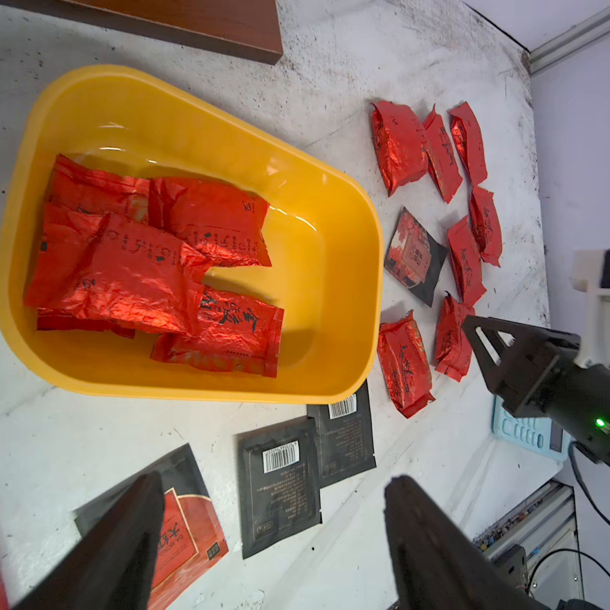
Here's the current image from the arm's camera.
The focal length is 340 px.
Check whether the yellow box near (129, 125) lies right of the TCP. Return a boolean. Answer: False
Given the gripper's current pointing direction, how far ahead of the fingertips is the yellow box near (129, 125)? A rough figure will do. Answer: 18 cm from the fingertips.
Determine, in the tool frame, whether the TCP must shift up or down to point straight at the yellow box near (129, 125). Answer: Move the gripper up.
